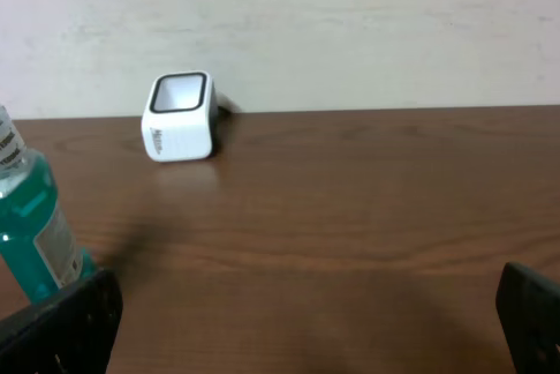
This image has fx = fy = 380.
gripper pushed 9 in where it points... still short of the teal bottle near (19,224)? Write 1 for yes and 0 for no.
0
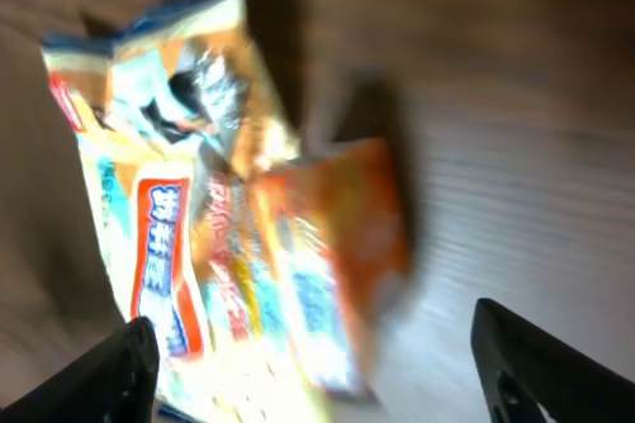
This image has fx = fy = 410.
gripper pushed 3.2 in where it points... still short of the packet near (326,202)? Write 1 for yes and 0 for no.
0
